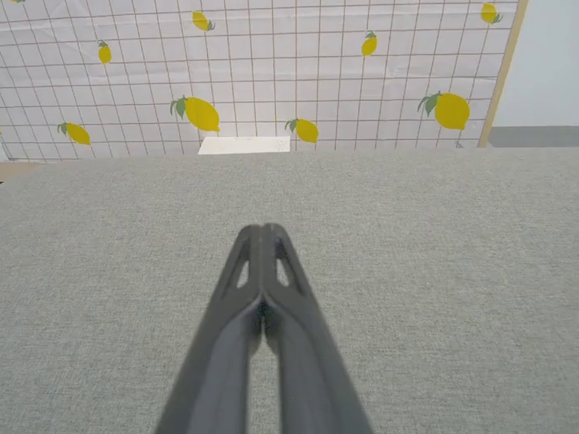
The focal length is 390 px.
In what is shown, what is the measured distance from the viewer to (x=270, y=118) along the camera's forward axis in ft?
3.062

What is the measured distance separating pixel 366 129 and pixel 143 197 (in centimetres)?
69.5

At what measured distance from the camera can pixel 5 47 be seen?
81.5cm

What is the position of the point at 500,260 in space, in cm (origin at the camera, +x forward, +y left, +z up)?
(29.8, -15.2, -3.1)

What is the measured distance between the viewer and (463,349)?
240mm

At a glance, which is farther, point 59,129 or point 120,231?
point 59,129

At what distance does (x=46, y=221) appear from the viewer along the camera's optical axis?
350 millimetres

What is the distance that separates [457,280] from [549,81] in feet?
3.393

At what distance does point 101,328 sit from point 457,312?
23.4cm

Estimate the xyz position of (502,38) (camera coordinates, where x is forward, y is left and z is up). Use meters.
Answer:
(0.832, -0.440, 0.370)

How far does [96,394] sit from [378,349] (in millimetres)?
169

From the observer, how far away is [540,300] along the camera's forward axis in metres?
0.269

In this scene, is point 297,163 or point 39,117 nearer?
point 297,163

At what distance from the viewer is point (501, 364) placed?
233 mm

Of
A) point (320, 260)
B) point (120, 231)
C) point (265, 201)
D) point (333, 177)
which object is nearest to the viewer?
point (320, 260)

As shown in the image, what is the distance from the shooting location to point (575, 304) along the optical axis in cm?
26.6

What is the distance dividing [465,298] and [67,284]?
286mm

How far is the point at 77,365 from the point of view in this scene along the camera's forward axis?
231 mm

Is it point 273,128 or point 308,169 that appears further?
point 273,128

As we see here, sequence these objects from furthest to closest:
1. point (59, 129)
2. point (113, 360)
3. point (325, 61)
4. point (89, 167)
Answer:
point (59, 129), point (325, 61), point (89, 167), point (113, 360)

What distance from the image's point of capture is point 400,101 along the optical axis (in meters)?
0.913

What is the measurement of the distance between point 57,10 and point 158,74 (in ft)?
0.812

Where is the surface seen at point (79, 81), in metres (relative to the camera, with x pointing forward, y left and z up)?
(0.867, 0.497, 0.325)
